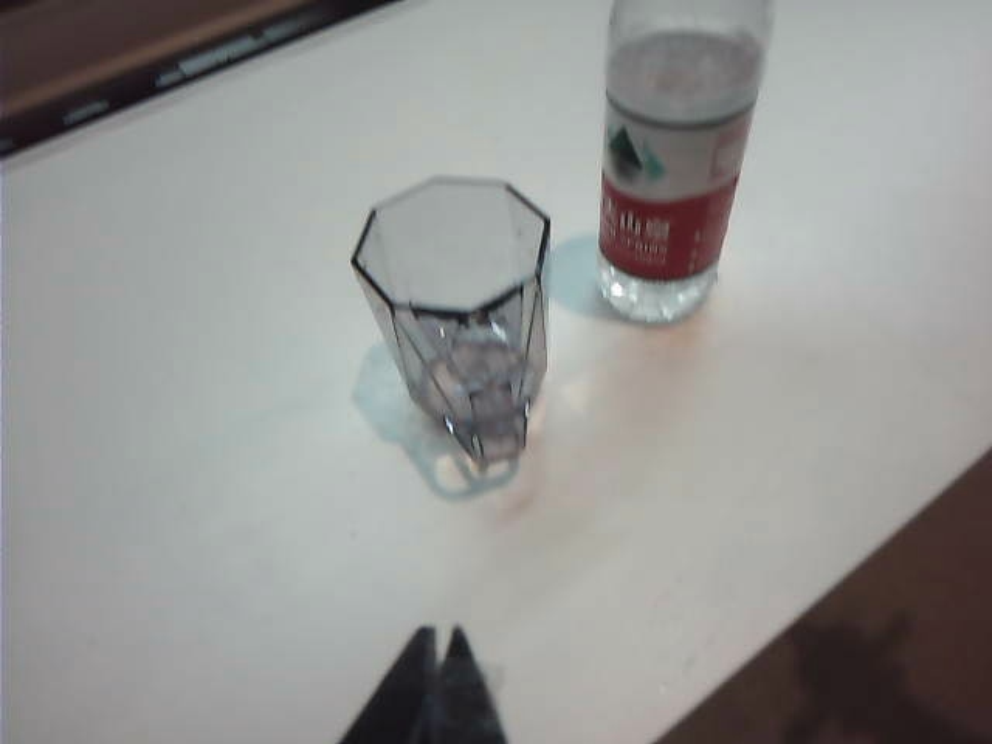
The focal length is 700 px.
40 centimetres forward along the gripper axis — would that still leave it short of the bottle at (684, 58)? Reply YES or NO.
NO
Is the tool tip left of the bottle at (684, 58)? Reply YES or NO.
YES
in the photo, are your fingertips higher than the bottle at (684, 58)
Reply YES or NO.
NO
